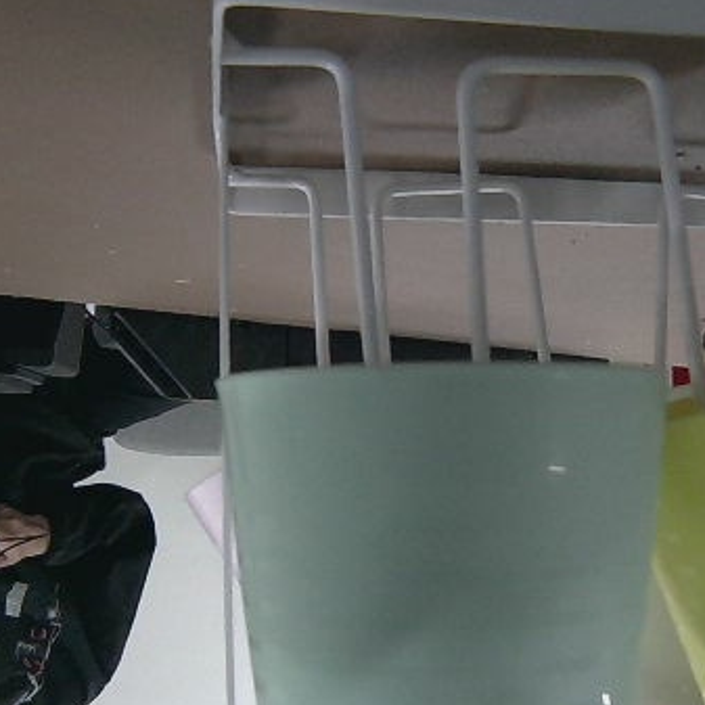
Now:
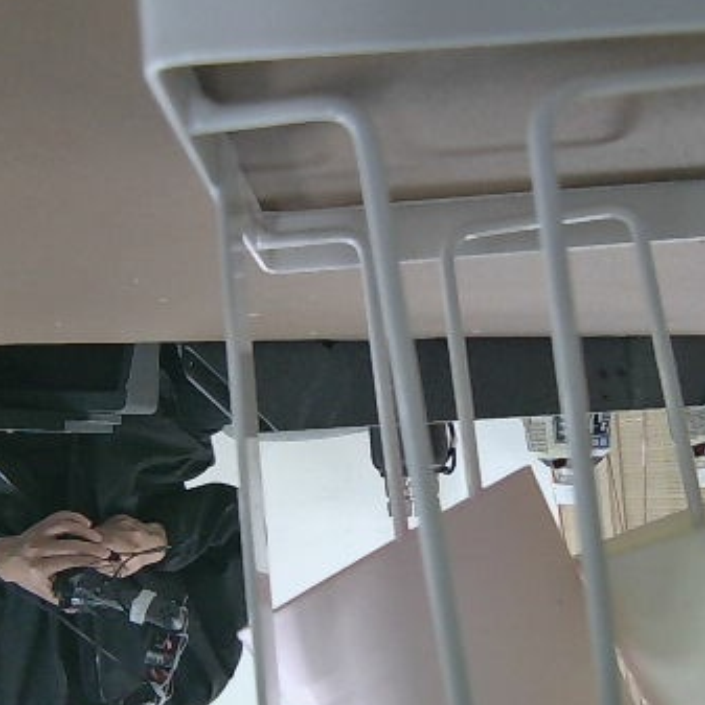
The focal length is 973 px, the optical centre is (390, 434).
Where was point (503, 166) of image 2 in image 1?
[418, 143]
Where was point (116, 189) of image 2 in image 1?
[114, 126]
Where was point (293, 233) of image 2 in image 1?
[257, 176]
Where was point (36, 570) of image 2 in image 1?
out of view
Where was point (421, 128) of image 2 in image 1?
[364, 99]
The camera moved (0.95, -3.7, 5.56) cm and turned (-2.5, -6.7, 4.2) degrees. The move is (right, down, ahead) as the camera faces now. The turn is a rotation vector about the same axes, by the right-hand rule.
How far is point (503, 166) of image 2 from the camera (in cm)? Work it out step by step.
Match in image 1: (418, 143)
Lens distortion: small
Without the rotation = (418, 143) rotated by (2.5, 6.7, -4.2) degrees = (510, 88)
Shift in y = 88 - 166 = -78 px
Pixels from centre = 88 - 434 = -346 px
Depth = (focal length * move down - pixels from centre * move ahead) / shift = (973 * (-3.7) - (-346) * 5.56) / (-78) = (-3600.1 - (-1923.76)) / (-78) = -1676.34 / (-78) = 21.5 cm
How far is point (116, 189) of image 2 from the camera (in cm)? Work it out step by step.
Match in image 1: (114, 126)
Lens distortion: small
Without the rotation = (114, 126) rotated by (2.5, 6.7, -4.2) degrees = (208, 104)
Shift in x = 208 - 116 = 92 px
Pixels from centre = 208 - 390 = -182 px
Depth = (focal length * move right - pixels from centre * move ahead) / shift = (973 * 0.95 - (-182) * 5.56) / 92 = (924.35 - (-1011.92)) / 92 = 1936.27 / 92 = 21.0 cm
